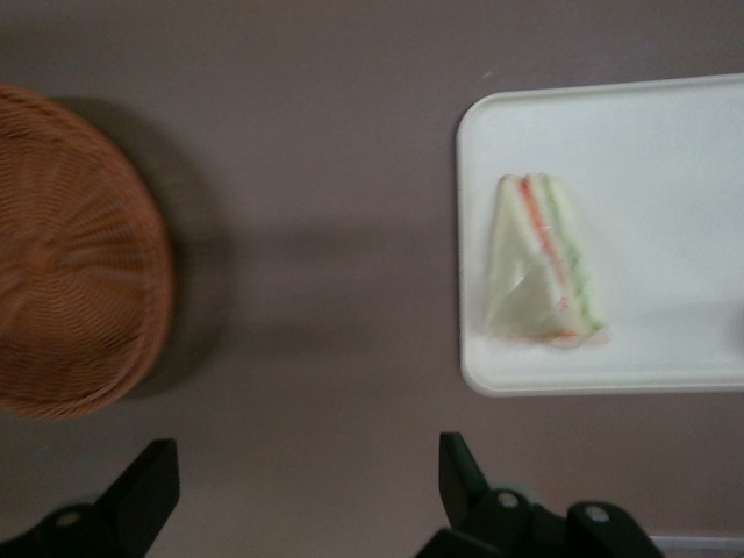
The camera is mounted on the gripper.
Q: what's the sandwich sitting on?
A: the sandwich is on the white tray.
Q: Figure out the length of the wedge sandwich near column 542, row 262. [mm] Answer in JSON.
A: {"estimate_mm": 150}
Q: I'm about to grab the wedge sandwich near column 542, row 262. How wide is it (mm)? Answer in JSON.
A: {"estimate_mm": 83}
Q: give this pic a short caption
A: robot gripper above a tabletop lunch scene
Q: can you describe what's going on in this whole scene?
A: a robot gripper's black fingers show at the bottom edge, over a plain greyish-brown surface. there's a round woven basket on the left and a white tray holding a wedge-shaped sandwich on the right.
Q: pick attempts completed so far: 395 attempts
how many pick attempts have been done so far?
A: 395 attempts
